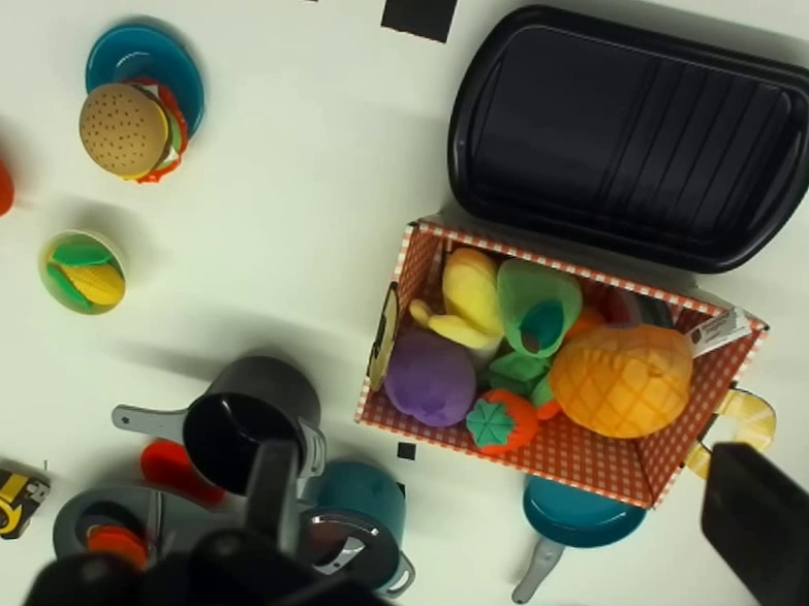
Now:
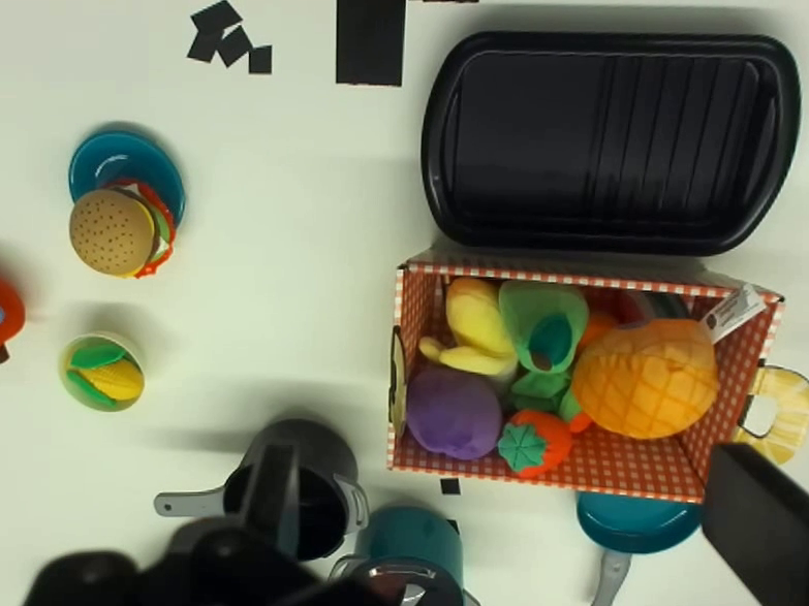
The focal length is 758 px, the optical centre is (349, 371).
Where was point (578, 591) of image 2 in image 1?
[507, 572]
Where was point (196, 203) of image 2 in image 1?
[213, 118]
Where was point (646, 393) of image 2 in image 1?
[622, 393]
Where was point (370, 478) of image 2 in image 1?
[331, 429]
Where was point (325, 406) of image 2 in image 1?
[300, 349]
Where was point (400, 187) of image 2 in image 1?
[422, 145]
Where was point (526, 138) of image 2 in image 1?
[556, 122]
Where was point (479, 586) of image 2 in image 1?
[415, 552]
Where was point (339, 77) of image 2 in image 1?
[385, 20]
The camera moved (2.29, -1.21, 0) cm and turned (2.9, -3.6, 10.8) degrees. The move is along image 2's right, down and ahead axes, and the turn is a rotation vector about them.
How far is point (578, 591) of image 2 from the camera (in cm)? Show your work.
In image 1: (507, 572)
Lens distortion: small
With the camera's turn undone = (507, 572) rotated by (-2.9, 3.6, -10.8) degrees = (600, 578)
Parallax in x = 600 - 578 = 22 px
Pixels from centre = 600 - 349 = 251 px
Depth = (focal length * move right - pixels from centre * move ahead) / parallax = (758 * 2.29 - 251 * 0) / 22 = (1735.82 - 0) / 22 = 1735.82 / 22 = 78.9 cm
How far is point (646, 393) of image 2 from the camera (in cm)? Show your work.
In image 1: (622, 393)
Lens distortion: small
With the camera's turn undone = (622, 393) rotated by (-2.9, 3.6, -10.8) degrees = (680, 375)
Parallax in x = 680 - 646 = 34 px
Pixels from centre = 680 - 349 = 331 px
Depth = (focal length * move right - pixels from centre * move ahead) / parallax = (758 * 2.29 - 331 * 0) / 34 = (1735.82 - 0) / 34 = 1735.82 / 34 = 51.1 cm
